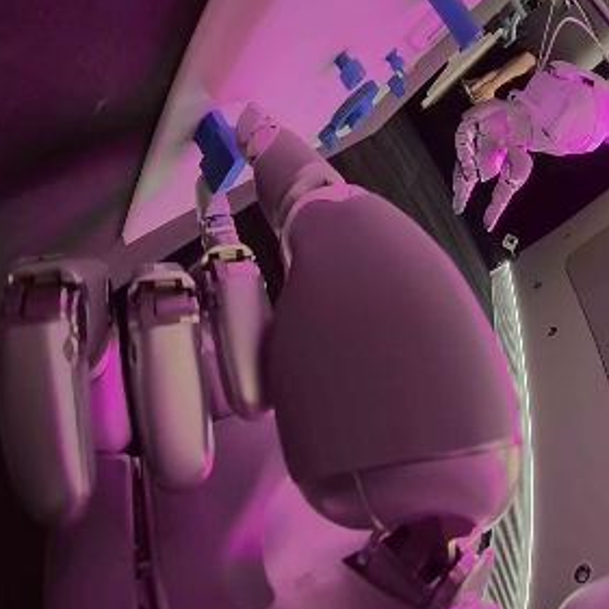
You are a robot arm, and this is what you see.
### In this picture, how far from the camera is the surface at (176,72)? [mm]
approximately 88 mm

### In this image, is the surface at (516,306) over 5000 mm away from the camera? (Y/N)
N

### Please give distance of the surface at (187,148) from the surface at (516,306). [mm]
approximately 2673 mm

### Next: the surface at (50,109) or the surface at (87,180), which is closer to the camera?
the surface at (50,109)

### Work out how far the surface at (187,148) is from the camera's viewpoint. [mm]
approximately 134 mm

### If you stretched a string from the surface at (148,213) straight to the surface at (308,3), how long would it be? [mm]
approximately 138 mm

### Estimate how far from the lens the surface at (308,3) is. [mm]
approximately 74 mm

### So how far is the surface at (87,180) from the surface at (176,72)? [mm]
approximately 53 mm

